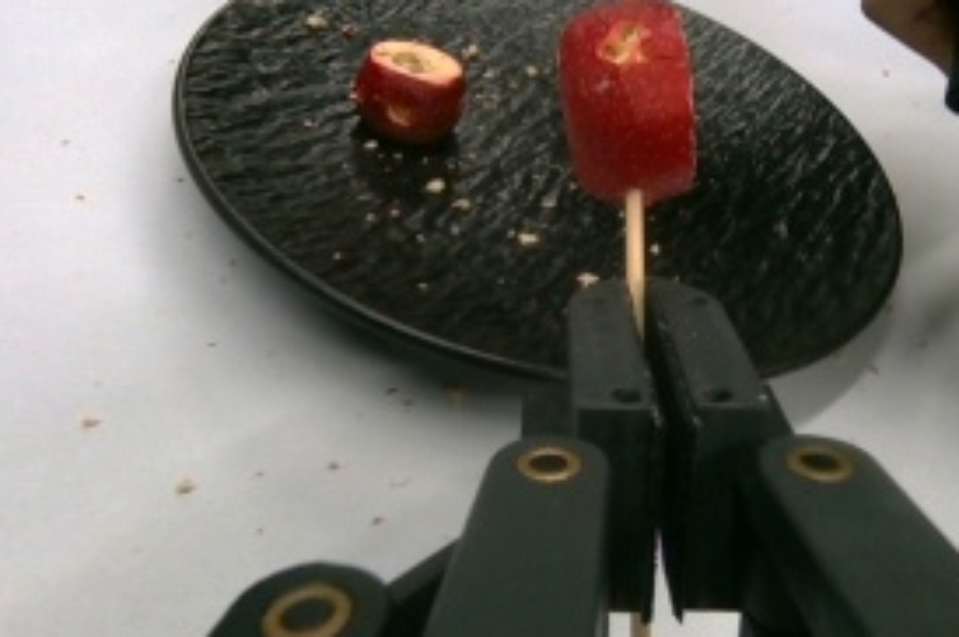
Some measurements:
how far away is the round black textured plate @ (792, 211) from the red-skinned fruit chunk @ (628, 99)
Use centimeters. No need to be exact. 14 centimeters
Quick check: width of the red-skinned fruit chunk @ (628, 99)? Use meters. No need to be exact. 0.02 meters
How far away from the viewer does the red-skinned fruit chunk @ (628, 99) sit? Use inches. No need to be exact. 4 inches
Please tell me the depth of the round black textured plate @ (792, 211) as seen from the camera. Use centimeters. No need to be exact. 23 centimeters
